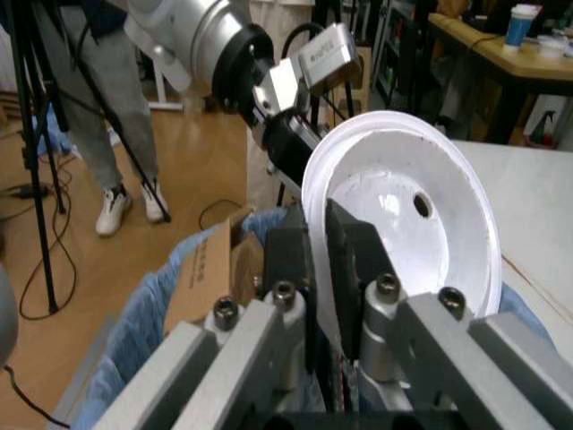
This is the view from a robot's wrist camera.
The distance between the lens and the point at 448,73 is 1.90 m.
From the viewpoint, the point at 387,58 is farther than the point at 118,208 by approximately 1.42 m.
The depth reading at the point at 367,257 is 0.10 m.
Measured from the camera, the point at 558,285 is 0.33 m away.
